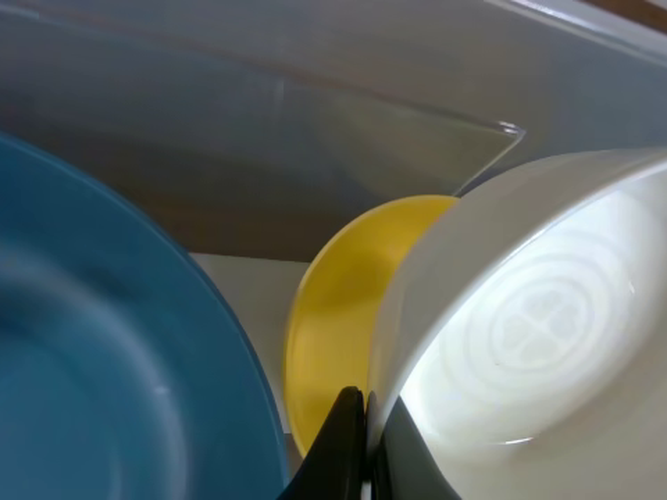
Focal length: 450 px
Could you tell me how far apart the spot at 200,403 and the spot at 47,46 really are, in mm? Around 162 mm.
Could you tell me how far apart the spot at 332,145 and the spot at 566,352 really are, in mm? Around 142 mm.
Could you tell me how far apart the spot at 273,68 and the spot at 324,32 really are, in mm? Around 38 mm.
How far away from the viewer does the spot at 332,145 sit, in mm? Around 224 mm.
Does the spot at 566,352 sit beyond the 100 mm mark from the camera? Yes.
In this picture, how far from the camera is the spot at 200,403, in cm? Around 14.3 cm.
